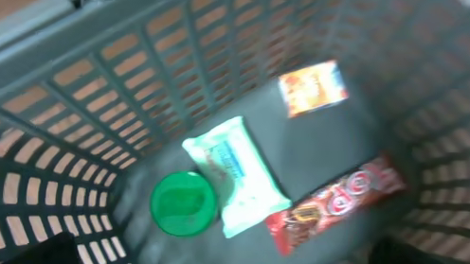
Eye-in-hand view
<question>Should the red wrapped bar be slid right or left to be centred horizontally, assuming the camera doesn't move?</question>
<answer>left</answer>
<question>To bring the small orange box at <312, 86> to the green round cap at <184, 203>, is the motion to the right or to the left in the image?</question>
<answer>left</answer>
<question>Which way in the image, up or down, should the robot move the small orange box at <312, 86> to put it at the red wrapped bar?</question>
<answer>down</answer>
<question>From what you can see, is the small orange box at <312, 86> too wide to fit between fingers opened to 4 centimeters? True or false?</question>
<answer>true</answer>
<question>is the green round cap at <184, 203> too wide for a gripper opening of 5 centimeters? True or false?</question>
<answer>true</answer>
